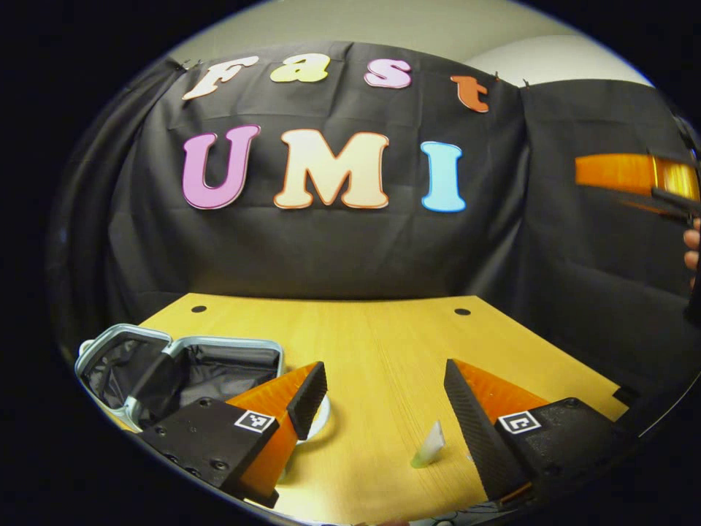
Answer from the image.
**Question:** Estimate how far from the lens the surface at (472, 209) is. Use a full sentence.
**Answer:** The distance between the lens and the surface at (472, 209) is 71.0 cm.

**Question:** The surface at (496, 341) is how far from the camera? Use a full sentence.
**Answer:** Seen from the camera, the surface at (496, 341) lies at a depth of 46.9 cm.

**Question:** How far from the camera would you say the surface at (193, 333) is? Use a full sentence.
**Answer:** The surface at (193, 333) lies at roughly 47.7 cm from the camera.

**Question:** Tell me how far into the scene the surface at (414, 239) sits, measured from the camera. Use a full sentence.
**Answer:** The surface at (414, 239) lies at roughly 72.6 cm from the camera.

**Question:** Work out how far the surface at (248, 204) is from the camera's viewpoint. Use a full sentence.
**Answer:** Measured from the camera, the surface at (248, 204) is 64.7 cm away.

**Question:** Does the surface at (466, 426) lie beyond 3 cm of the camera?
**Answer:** yep

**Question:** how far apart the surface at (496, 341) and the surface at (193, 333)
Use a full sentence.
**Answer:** From the surface at (496, 341) to the surface at (193, 333) it is 77.2 cm.

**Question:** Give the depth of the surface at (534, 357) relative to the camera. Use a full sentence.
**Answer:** The depth at the surface at (534, 357) is 37.8 cm.

